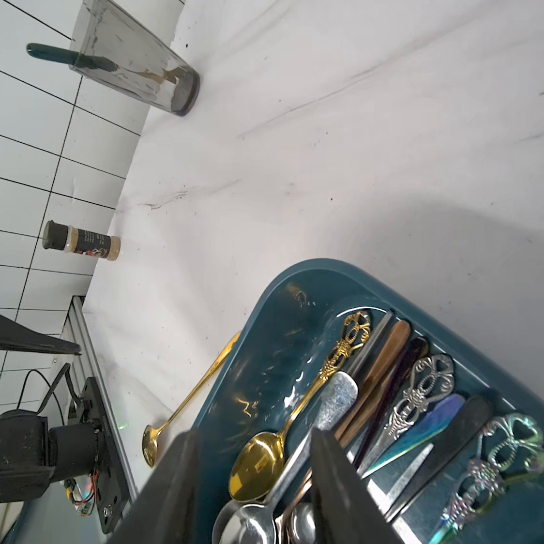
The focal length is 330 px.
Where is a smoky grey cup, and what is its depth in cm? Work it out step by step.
Position in the image: (133, 53)
Edge pixels: (109, 86), (152, 33)
Apparent span = √((152 − 109)² + (86 − 33)²) = 68 px
Actual span ≈ 7.7 cm
Depth = focal length × actual span ÷ apparent span = 330 × 7.7 ÷ 68 = 37.4 cm
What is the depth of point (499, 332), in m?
0.162
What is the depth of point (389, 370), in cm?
19.2
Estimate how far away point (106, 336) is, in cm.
52.3
